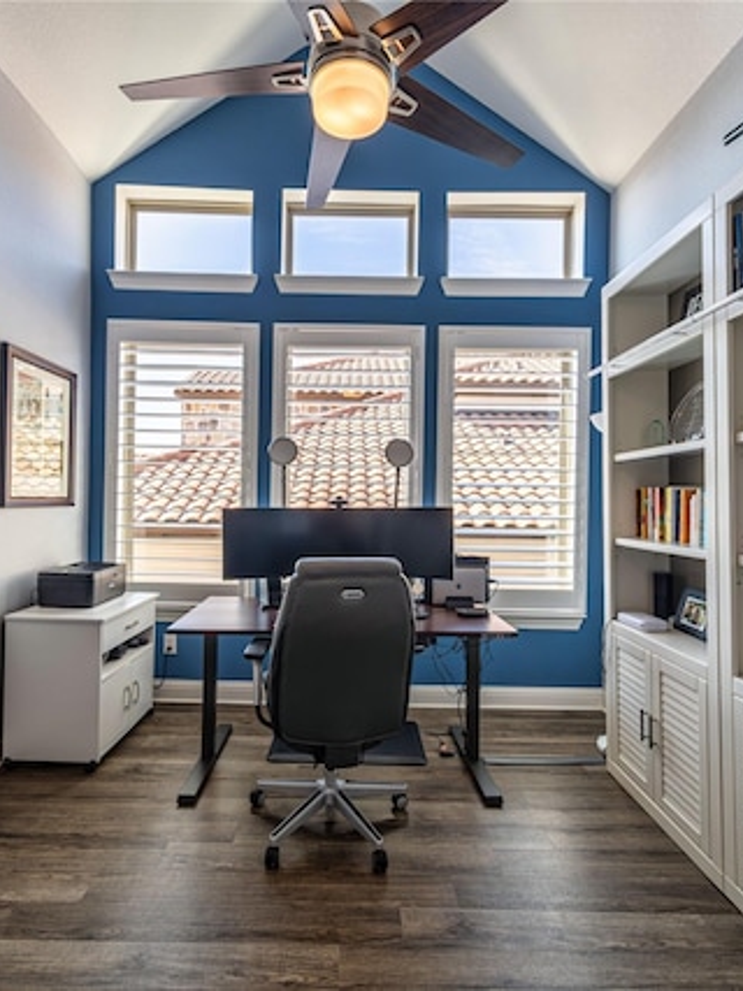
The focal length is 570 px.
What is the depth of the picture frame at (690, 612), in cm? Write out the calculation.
Edges: (692, 588), (692, 637)
Actual size ~ 19.9 cm
Size in the image = 637 - 588 = 49 px
Distance = focal length * actual size / size in the image = 570 * 19.9 / 49 = 231.5 cm
